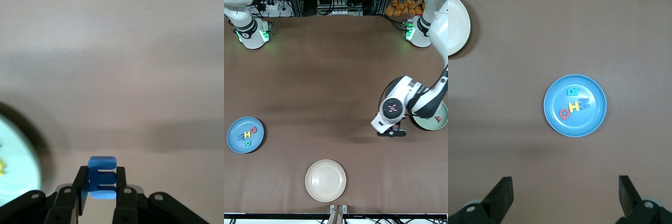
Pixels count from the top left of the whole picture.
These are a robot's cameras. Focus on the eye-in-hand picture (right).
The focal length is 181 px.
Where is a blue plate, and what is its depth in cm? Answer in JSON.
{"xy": [554, 119], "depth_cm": 58.2}
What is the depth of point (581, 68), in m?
0.590
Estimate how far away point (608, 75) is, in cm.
59.5
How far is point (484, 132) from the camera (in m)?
0.588
